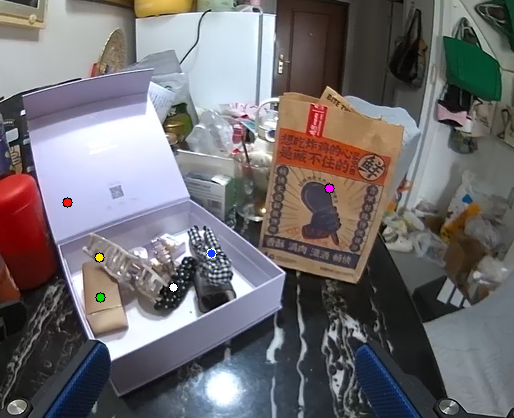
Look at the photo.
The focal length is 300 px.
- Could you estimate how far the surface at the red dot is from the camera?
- 36.7 cm
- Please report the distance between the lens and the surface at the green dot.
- 29.3 cm
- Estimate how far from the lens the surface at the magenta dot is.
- 36.4 cm
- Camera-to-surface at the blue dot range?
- 35.1 cm
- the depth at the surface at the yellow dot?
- 33.2 cm
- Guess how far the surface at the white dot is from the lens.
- 33.9 cm
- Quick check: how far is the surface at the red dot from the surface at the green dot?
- 16.6 cm
